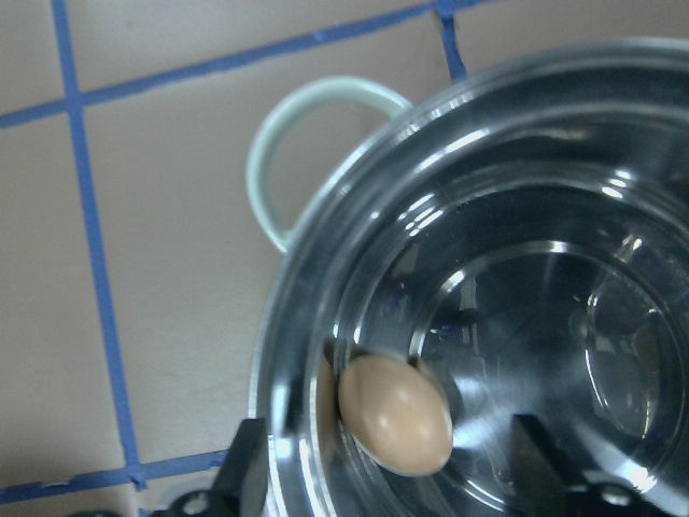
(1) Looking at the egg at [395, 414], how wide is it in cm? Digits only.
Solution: 4.3
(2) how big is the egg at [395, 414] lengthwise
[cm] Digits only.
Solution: 6.2
